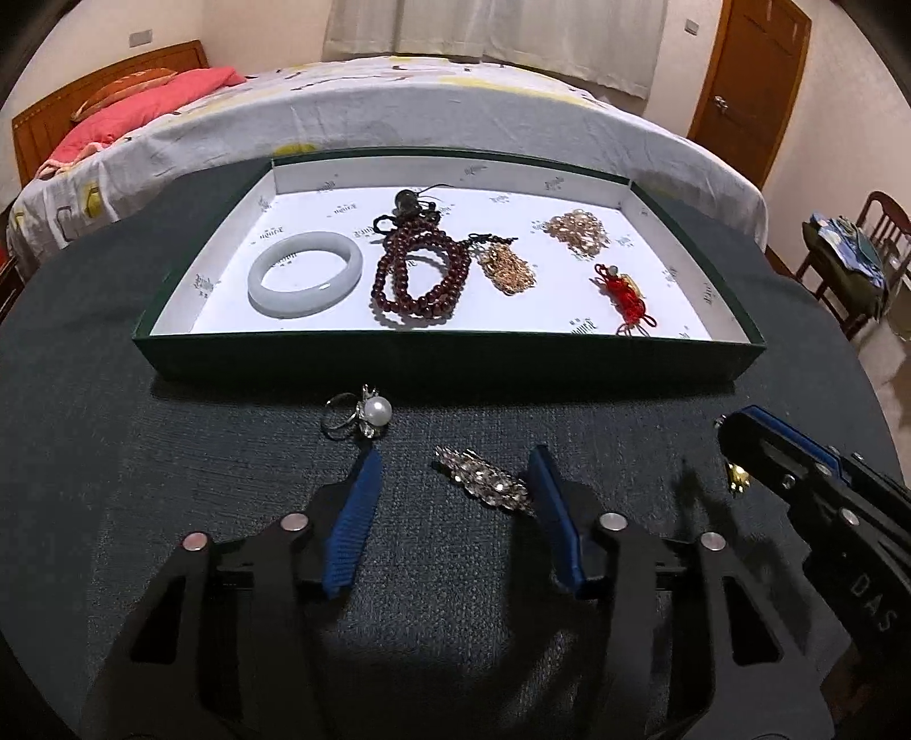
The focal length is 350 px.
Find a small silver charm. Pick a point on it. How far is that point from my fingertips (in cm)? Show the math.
Where the fingertips would meet: at (455, 459), depth ~ 13.1 cm
Small silver charm: at (485, 481), depth ~ 12.2 cm
Forward = object depth - fingertip depth = 12.2 - 13.1 = -0.9 cm
Right of the fingertips ~ 1.1 cm
Down from the fingertips ~ 0.7 cm
Total distance = sqrt(forward**2 + right**2 + down**2) = sqrt((-0.9)**2 + 1.1**2 + 0.7**2) = 1.6 cm
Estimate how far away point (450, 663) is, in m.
0.084
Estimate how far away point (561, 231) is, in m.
0.237
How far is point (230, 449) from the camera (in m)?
0.120
